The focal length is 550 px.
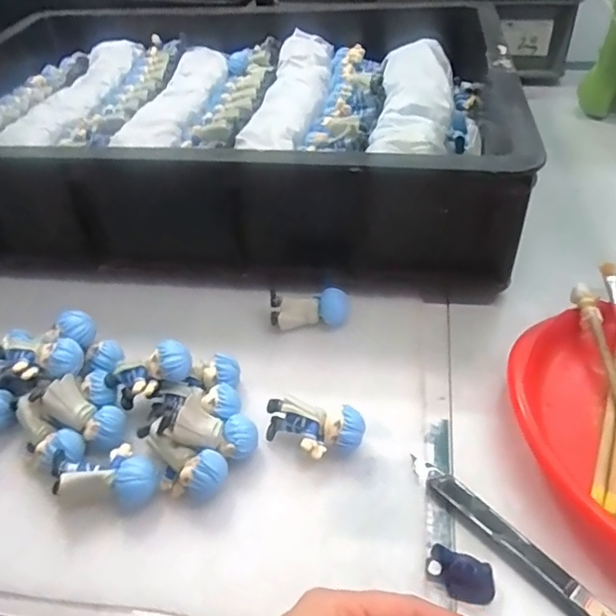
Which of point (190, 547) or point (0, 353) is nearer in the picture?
point (190, 547)

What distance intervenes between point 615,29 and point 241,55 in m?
0.42

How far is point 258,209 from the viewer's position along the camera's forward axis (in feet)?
1.47

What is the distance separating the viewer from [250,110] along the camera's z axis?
1.842 feet

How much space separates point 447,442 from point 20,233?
40.5 centimetres

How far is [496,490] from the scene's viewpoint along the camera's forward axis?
340mm

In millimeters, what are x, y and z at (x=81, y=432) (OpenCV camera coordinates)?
(-148, 82, 362)

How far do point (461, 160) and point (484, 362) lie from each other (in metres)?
0.15

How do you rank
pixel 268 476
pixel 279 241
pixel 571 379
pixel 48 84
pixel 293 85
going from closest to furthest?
pixel 268 476 → pixel 571 379 → pixel 279 241 → pixel 293 85 → pixel 48 84

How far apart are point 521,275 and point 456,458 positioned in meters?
0.19

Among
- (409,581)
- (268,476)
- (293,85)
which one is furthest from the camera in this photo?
(293,85)

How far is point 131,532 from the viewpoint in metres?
0.33

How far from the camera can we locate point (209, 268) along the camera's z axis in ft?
1.62

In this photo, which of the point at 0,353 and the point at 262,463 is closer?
the point at 262,463

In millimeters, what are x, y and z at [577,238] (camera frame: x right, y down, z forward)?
(248, -64, 508)

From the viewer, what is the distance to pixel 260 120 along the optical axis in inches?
20.97

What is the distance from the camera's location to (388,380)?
406mm

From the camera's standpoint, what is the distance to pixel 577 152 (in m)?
0.61

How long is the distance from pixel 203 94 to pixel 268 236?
226mm

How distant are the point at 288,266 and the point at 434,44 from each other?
0.33 m

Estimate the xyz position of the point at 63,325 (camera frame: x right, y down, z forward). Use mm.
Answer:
(-173, 13, 390)

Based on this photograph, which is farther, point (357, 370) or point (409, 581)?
point (357, 370)

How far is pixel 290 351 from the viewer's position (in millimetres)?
434
